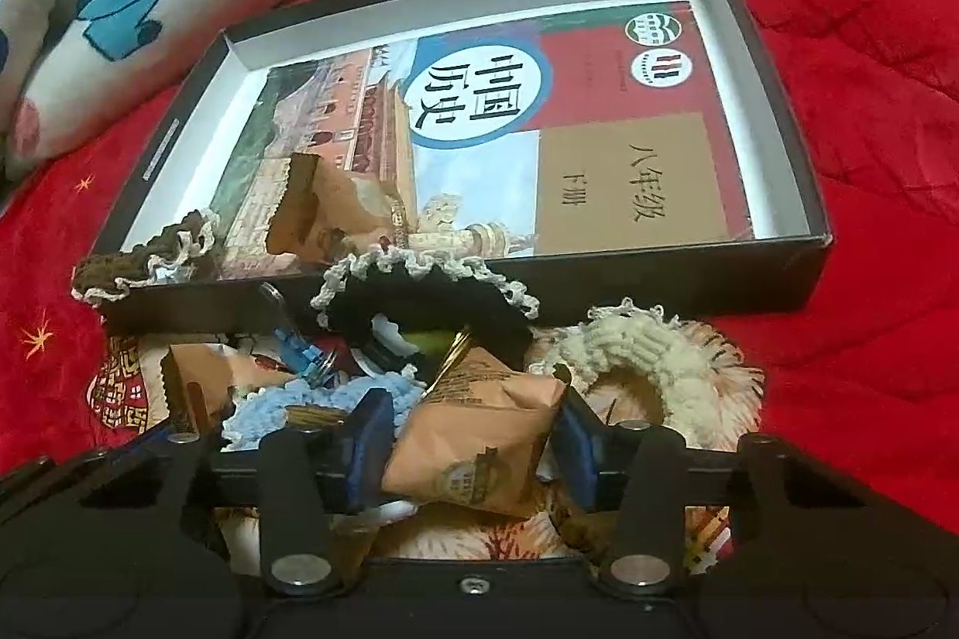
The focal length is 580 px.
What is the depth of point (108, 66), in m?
0.380
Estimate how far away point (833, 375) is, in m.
0.155
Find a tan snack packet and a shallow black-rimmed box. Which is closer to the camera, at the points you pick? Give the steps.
Tan snack packet: at (469, 446), depth ~ 12.2 cm
Shallow black-rimmed box: at (629, 2), depth ~ 29.6 cm
Comparison: 12.2 < 29.6
Answer: tan snack packet
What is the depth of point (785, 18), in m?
0.258
